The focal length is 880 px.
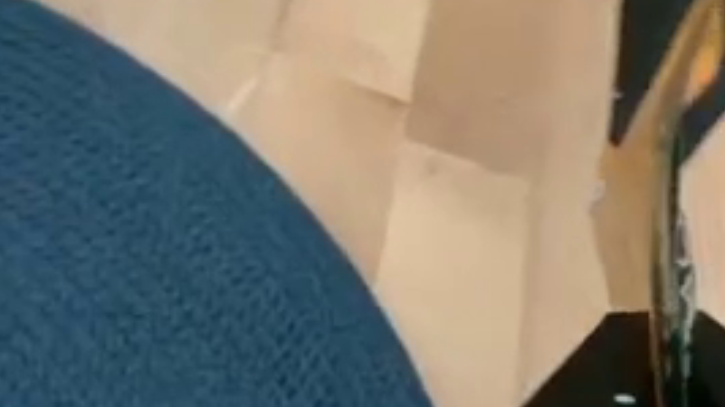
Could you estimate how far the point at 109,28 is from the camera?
27.7 centimetres

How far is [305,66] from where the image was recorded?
0.29m

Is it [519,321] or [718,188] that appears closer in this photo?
[519,321]

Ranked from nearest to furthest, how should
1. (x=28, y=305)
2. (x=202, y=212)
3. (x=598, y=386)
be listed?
(x=598, y=386) < (x=28, y=305) < (x=202, y=212)

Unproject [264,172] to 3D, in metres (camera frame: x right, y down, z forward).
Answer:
(-0.026, -0.009, 0.267)

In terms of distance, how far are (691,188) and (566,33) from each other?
7.9 centimetres

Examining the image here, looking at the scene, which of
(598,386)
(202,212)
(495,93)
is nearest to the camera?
(598,386)

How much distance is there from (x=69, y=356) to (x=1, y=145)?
0.06 metres

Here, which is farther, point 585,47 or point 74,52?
point 585,47

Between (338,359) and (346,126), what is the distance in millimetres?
78

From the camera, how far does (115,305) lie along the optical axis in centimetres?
23.5

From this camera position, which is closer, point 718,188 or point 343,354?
point 343,354

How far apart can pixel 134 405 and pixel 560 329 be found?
0.407 feet

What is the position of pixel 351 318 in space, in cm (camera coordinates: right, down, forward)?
(-0.2, 3.2, 25.2)

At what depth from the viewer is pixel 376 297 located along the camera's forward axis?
10.22 inches

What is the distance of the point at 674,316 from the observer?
0.09 metres

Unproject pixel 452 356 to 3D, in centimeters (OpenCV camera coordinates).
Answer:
(2.6, 4.5, 25.7)

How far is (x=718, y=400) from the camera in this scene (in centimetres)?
7.6

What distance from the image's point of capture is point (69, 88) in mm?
262

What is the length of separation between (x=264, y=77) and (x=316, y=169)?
3.5 cm

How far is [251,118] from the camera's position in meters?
0.28

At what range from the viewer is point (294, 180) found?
270mm
